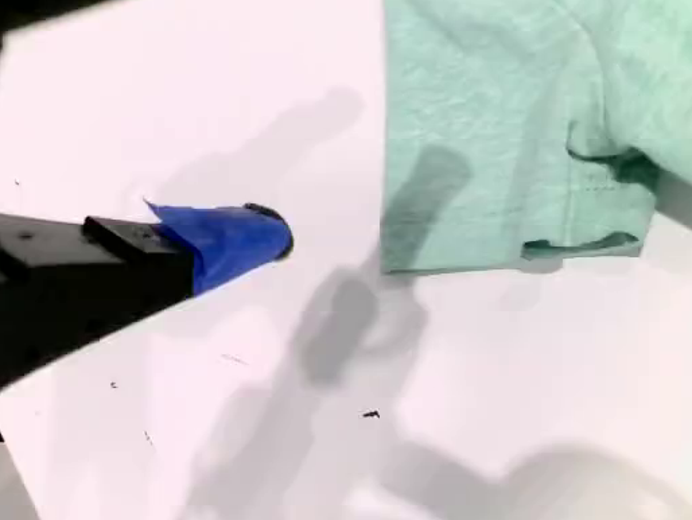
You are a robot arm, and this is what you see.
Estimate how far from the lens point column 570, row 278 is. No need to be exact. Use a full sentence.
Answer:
Measured from the camera, point column 570, row 278 is 0.13m away.
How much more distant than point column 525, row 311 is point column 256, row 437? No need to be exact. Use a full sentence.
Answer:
Point column 256, row 437 is farther from the camera than point column 525, row 311 by 0.04m.
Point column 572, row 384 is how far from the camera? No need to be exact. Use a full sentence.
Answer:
The depth of point column 572, row 384 is 0.13m.
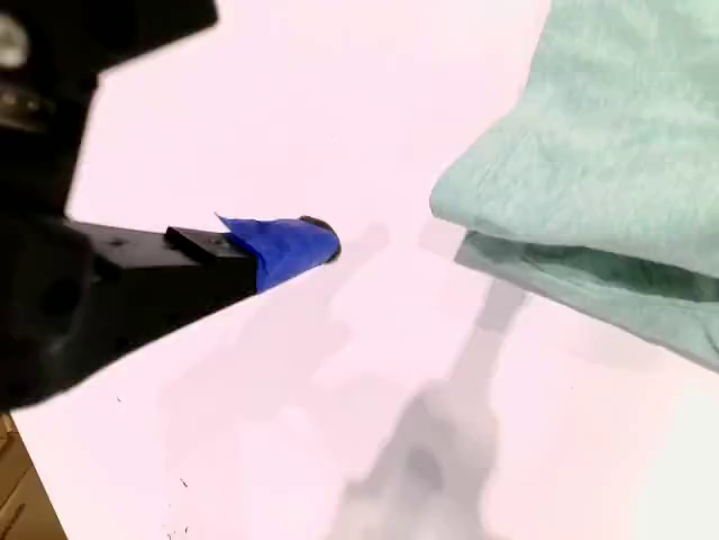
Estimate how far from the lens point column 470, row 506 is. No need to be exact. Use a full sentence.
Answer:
Measured from the camera, point column 470, row 506 is 0.17m away.
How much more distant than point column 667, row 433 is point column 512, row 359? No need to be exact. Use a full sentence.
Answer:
Point column 512, row 359 is farther from the camera than point column 667, row 433 by 0.03m.
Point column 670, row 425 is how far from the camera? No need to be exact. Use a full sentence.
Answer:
The depth of point column 670, row 425 is 0.14m.
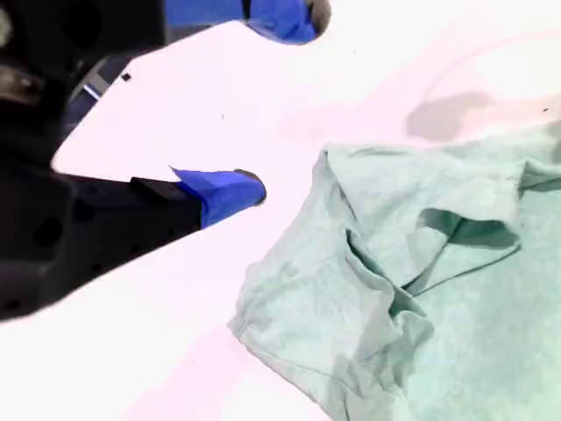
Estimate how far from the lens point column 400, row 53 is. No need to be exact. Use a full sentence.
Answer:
Measured from the camera, point column 400, row 53 is 0.25m away.
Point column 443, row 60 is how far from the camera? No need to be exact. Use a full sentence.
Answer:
The depth of point column 443, row 60 is 0.22m.
